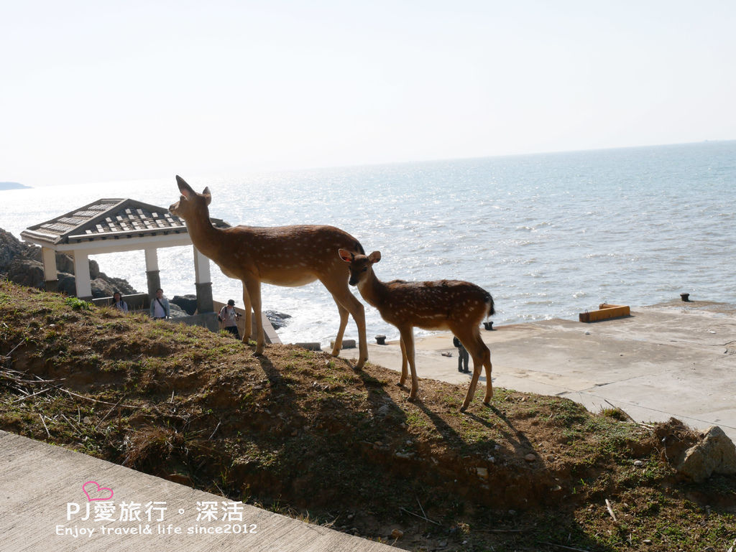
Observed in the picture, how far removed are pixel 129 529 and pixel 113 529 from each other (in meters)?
0.12

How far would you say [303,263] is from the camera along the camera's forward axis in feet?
29.8

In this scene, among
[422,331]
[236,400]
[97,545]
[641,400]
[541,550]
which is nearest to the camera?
[97,545]

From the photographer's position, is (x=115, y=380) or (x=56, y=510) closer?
(x=56, y=510)

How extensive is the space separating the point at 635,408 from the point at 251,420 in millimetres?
10653

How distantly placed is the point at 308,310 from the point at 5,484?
1505 inches

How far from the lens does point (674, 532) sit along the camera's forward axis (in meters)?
6.14

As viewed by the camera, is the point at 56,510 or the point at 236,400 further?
the point at 236,400

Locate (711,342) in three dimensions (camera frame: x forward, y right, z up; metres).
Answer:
(24.58, 11.69, -2.25)

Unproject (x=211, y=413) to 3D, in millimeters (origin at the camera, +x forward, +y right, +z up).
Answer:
(7816, -1693, -1494)

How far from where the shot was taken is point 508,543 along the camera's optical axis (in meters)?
6.14

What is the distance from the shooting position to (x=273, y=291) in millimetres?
51219

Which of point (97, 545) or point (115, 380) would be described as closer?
point (97, 545)

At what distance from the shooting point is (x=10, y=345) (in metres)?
9.11

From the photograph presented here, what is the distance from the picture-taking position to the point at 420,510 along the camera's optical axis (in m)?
6.60

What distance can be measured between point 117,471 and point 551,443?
417 centimetres

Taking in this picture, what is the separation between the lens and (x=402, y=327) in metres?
8.33

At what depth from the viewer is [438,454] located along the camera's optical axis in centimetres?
704

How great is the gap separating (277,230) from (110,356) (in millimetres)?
2594

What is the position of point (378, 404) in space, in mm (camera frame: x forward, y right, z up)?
(7996, 115, -1425)

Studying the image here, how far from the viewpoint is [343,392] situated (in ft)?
27.1

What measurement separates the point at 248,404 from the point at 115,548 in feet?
9.87

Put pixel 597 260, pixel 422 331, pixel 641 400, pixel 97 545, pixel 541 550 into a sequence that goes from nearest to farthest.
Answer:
1. pixel 97 545
2. pixel 541 550
3. pixel 641 400
4. pixel 422 331
5. pixel 597 260
